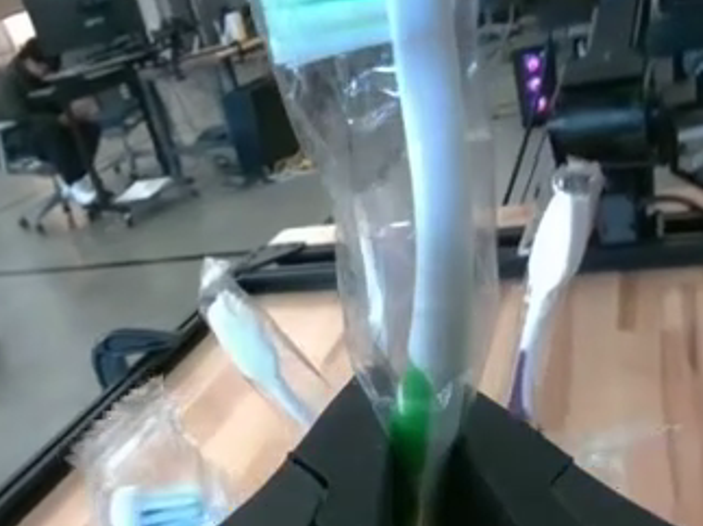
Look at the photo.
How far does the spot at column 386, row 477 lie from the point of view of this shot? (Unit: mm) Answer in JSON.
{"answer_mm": 71}
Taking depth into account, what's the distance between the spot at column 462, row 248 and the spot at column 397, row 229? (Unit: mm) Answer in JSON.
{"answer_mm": 8}
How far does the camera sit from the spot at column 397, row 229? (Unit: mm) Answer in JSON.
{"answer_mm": 85}
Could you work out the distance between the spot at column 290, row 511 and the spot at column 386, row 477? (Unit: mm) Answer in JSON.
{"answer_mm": 13}
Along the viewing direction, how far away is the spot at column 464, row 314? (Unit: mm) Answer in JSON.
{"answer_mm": 83}
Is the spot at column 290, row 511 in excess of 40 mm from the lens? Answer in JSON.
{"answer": true}
